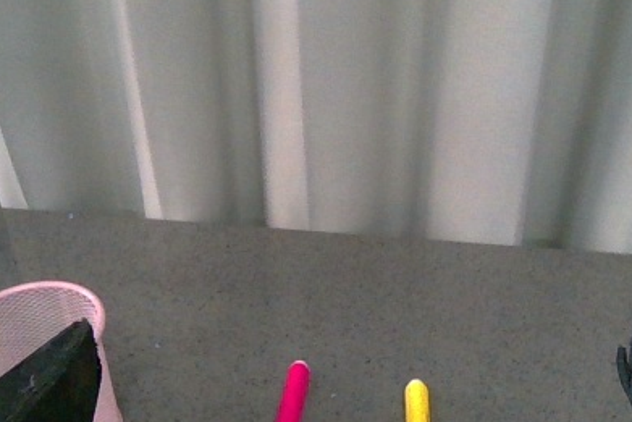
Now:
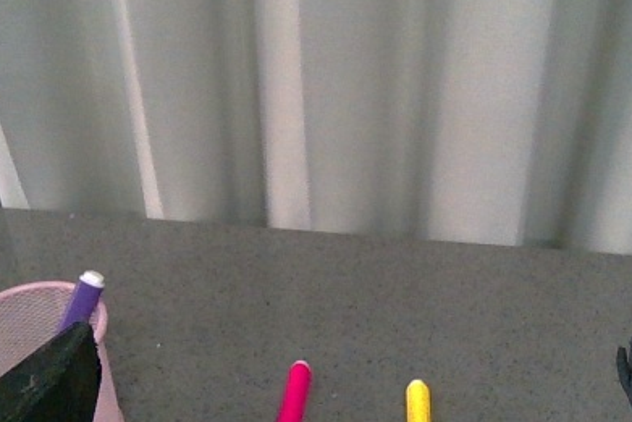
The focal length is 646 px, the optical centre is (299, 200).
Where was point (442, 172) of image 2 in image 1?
[440, 171]
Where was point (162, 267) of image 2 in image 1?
[161, 267]
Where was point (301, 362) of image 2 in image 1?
[300, 362]
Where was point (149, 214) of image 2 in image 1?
[148, 214]
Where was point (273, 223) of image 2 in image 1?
[272, 223]
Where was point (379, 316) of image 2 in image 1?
[377, 315]
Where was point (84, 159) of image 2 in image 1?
[83, 159]
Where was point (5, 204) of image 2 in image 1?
[4, 205]
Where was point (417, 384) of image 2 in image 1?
[416, 383]
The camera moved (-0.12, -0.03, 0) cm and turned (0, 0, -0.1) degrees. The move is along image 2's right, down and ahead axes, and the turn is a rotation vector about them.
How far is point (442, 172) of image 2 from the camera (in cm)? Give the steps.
In image 1: (440, 171)
Lens distortion: small
With the camera's turn undone = (440, 171) rotated by (0, 0, 0.1) degrees = (440, 171)
Disparity in x = 440 − 442 = -2 px, too small to triangulate
Depth by eye ≈ 61.4 cm
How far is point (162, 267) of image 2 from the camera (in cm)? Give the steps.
In image 1: (161, 267)
Lens distortion: small
With the camera's turn undone = (161, 267) rotated by (0, 0, 0.1) degrees = (161, 267)
Disparity in x = 161 − 162 = -1 px, too small to triangulate
Depth by eye ≈ 60.1 cm
